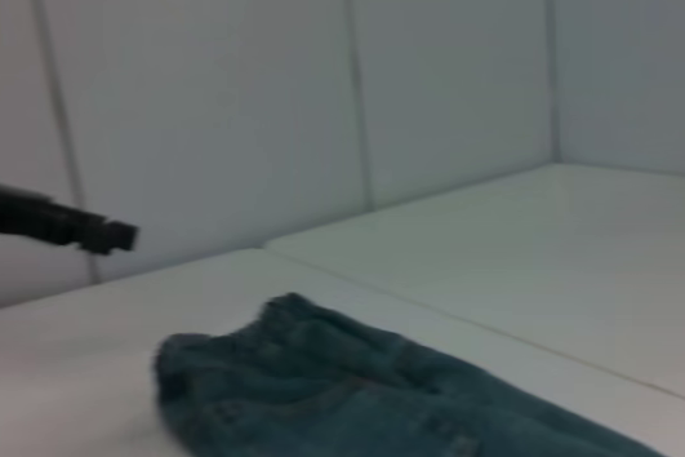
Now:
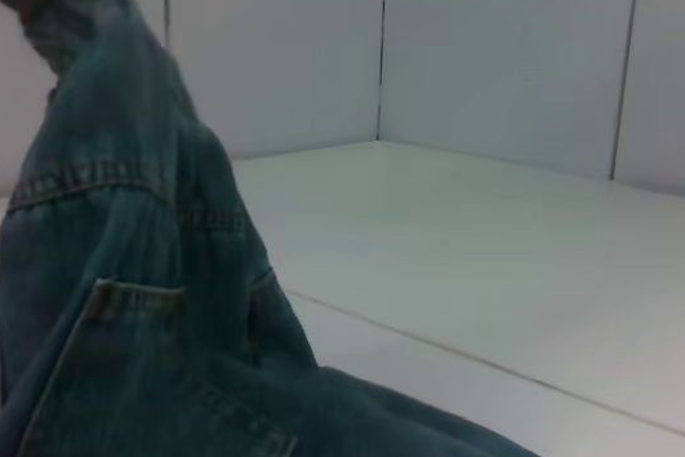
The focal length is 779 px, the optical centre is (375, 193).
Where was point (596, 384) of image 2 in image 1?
out of view
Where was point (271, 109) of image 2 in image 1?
[450, 146]
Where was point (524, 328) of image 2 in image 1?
[677, 349]
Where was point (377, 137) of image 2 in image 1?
[552, 159]
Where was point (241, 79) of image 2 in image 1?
[422, 124]
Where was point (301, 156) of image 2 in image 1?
[481, 185]
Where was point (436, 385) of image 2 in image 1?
[591, 403]
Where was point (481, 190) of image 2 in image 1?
[654, 208]
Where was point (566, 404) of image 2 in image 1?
out of view
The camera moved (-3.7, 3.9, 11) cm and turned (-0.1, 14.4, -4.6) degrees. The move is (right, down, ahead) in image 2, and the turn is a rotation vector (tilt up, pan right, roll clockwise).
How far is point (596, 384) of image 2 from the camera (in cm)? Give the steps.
In image 1: out of view, so can't triangulate
Depth by eye ~ 44.8 cm
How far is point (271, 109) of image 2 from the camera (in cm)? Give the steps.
In image 1: (450, 146)
Lens distortion: small
Corrected for the turn = (450, 146) rotated by (0.1, -14.4, 4.6) degrees = (257, 143)
Shift in y = 143 - 109 = 34 px
Pixels from centre = 143 - 193 = -50 px
Depth = (focal length * move down - pixels from centre * move ahead) / shift = (779 * 3.9 - (-50) * 11) / 34 = (3038.1 - (-550)) / 34 = 3588.1 / 34 = 105.5 cm
